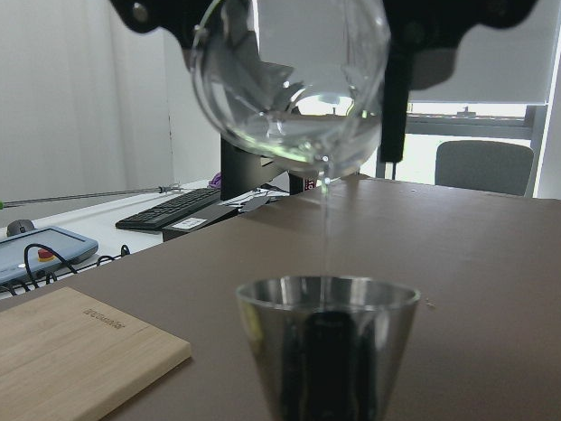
The point at (384,116) sits 0.12 metres from the camera.
The camera sees the point at (388,385) at a depth of 0.11 metres.
Measured from the camera, the point at (58,86) is 2.48 metres away.
Ranking the point at (14,322) and the point at (188,301) by depth, the farther comes out as the point at (188,301).
